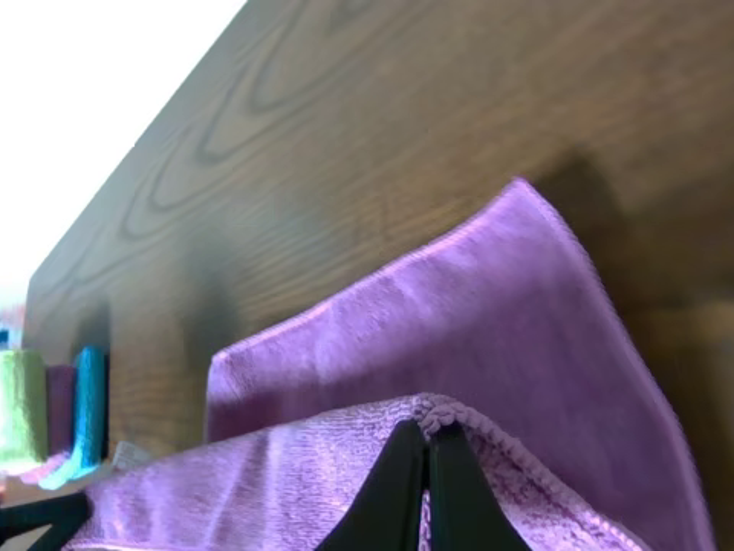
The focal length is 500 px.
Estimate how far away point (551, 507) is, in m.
0.117
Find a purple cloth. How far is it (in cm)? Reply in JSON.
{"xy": [58, 372], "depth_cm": 51.0}
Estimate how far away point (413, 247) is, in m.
0.238
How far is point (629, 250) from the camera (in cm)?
16.7
